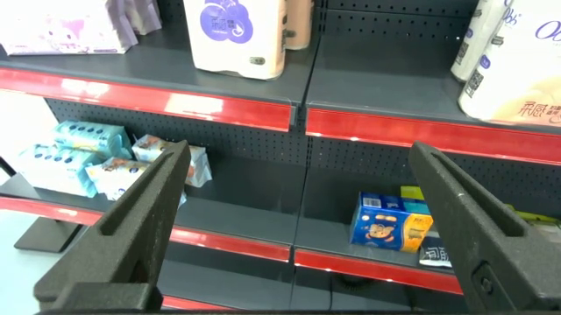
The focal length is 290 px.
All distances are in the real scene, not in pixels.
1. How much distance lies between the spot at pixel <31, 269> and the spot at pixel <243, 279>, point to point? Roughly is fine.
About 85 cm.
2. whats closer to the camera the spot at pixel <124, 25> or the spot at pixel <496, 183>
The spot at pixel <124, 25>.
3. i need the depth for the spot at pixel <243, 279>
Roughly is fine.
About 96 cm.
4. How far is it from the spot at pixel <542, 152> over to the spot at pixel <203, 66>? Roughly is fine.
About 50 cm.
5. Which one is deeper in the image, the spot at pixel <31, 269> or the spot at pixel <209, 68>?
The spot at pixel <31, 269>.
6. Depth estimate for the spot at pixel <203, 66>, please. Roughly is fine.
About 47 cm.
7. Determine whether the spot at pixel <542, 152> is positioned at a distance of less than 20 cm from the camera.
Nope.
